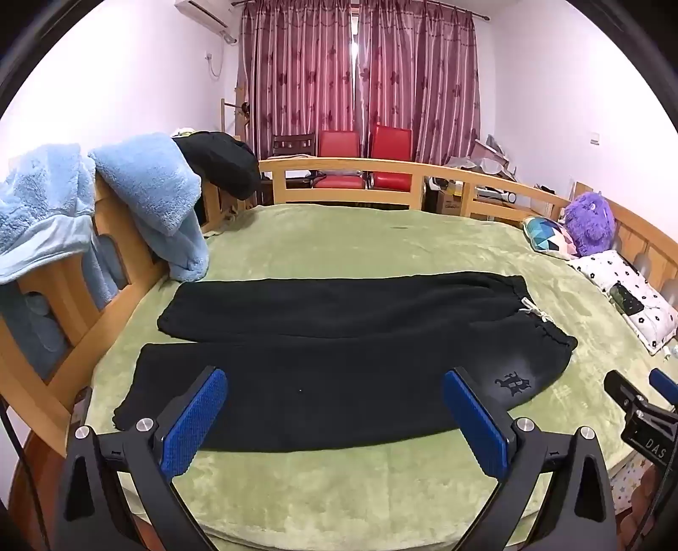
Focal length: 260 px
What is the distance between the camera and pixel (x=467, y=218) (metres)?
about 1.143 metres
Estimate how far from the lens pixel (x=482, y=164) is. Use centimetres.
about 172.1 centimetres
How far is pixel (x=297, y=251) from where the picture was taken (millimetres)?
about 828 millimetres
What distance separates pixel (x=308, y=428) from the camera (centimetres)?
about 33.0 centimetres
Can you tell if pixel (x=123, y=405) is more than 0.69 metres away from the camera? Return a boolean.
false
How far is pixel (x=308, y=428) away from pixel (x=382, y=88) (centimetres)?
about 259.1 centimetres
